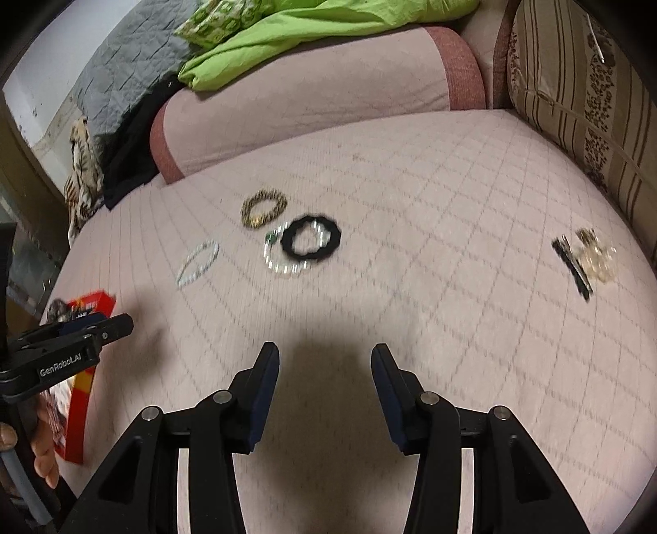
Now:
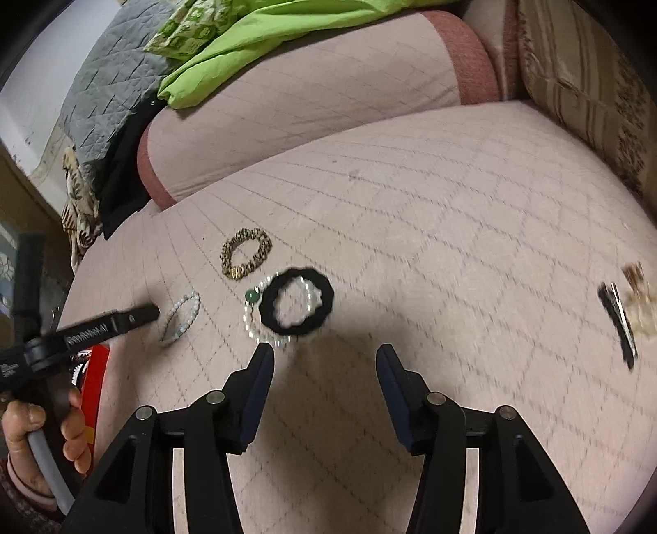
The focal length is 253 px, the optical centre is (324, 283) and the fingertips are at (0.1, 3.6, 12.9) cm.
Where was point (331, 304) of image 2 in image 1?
[339, 240]
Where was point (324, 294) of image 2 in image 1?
[333, 234]
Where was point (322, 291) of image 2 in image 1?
[331, 232]
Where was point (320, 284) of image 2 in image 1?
[329, 227]
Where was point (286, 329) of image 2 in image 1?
[303, 255]
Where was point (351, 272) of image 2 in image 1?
[355, 219]
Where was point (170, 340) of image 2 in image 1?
[187, 280]
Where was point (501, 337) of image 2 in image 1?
[471, 264]
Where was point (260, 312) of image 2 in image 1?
[281, 244]
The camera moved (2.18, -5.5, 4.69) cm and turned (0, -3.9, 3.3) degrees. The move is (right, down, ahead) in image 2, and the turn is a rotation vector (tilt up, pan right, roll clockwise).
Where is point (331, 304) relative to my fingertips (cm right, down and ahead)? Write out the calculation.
Match in image 1: (339, 240)
Lens distortion: small
Without the rotation = (339, 240) rotated by (0, 3.9, -3.3) degrees = (354, 238)
Parallax in y = 238 - 304 = -66 px
Pixels from centre = 238 - 283 = -45 px
Depth = (focal length * move down - pixels from centre * move ahead) / parallax = (253 * (-5.5) - (-45) * 4.69) / (-66) = (-1391.5 - (-211.05)) / (-66) = -1180.45 / (-66) = 17.9 cm
Right of the camera = (x - centre x) * depth / focal length = (331 - 324) * 17.9 / 253 = 0.5 cm
Down from the camera = (y - centre y) * depth / focal length = (304 - 283) * 17.9 / 253 = 1.5 cm
Offset = (right, down, depth) - fingertips = (0.5, 1.5, 17.9) - (0.1, 3.6, 12.9) = (0.4, -2.1, 5.0) cm
Between the fingers? no
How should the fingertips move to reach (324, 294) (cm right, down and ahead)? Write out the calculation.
Match in image 1: (333, 234)
Lens distortion: small
Without the rotation = (333, 234) rotated by (0, 3.9, -3.3) degrees = (347, 233)
Parallax in y = 233 - 294 = -61 px
Pixels from centre = 233 - 283 = -50 px
Depth = (focal length * move down - pixels from centre * move ahead) / parallax = (253 * (-5.5) - (-50) * 4.69) / (-61) = (-1391.5 - (-234.5)) / (-61) = -1157 / (-61) = 19.0 cm
Right of the camera = (x - centre x) * depth / focal length = (324 - 324) * 19.0 / 253 = 0.0 cm
Down from the camera = (y - centre y) * depth / focal length = (294 - 283) * 19.0 / 253 = 0.8 cm
Offset = (right, down, depth) - fingertips = (0.0, 0.8, 19.0) - (0.1, 3.6, 12.9) = (-0.1, -2.8, 6.1) cm
Between the fingers? no
